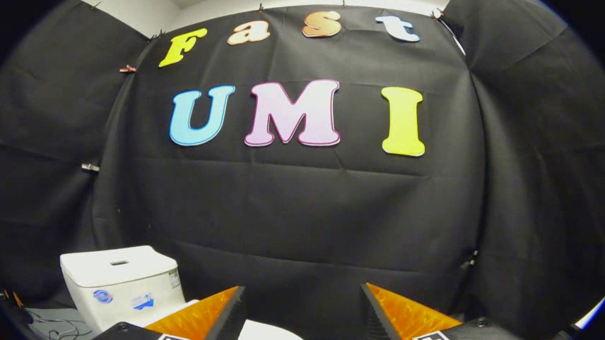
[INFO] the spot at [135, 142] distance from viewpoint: 99.9cm
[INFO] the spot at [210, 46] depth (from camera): 102.1cm
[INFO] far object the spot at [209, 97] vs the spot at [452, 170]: The spot at [209, 97]
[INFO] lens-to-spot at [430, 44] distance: 77.0cm
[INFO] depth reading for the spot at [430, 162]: 70.1cm
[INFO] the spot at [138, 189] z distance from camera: 93.9cm
